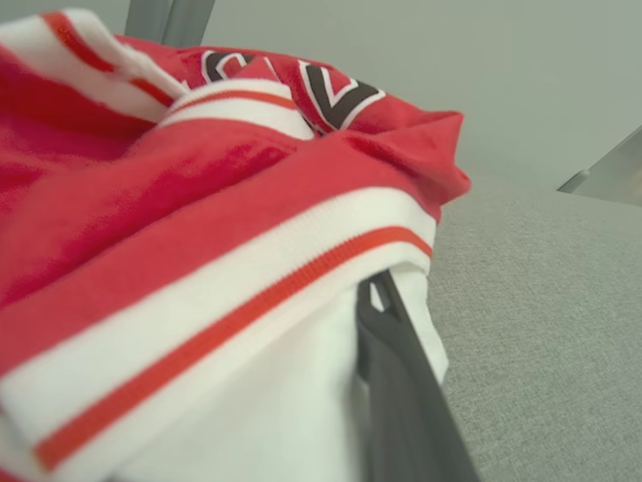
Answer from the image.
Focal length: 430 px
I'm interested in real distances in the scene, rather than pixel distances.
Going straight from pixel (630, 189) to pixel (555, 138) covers 70.6 in.
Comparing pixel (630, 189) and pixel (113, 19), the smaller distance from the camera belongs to pixel (113, 19).
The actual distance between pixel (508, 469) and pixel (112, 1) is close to 18.9 in.
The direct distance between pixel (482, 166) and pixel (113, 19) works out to 26.9 in.
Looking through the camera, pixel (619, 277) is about 14.2 in away.
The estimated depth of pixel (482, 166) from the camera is 33.0 in.
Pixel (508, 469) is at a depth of 7.1 in.
